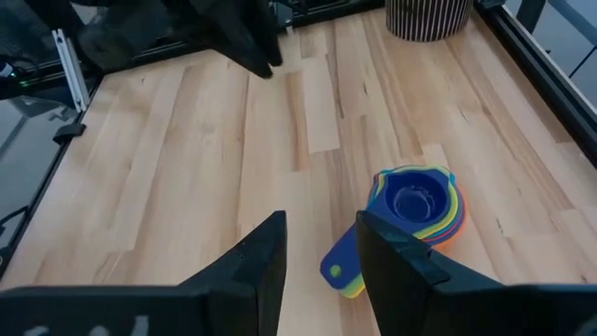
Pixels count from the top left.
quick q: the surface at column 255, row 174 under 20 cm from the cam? no
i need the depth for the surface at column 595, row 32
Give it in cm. 156 cm
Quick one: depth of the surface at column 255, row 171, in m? 0.40 m
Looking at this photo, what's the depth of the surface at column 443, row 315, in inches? 2 in
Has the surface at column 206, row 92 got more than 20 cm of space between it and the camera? yes
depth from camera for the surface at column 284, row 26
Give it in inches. 22 in
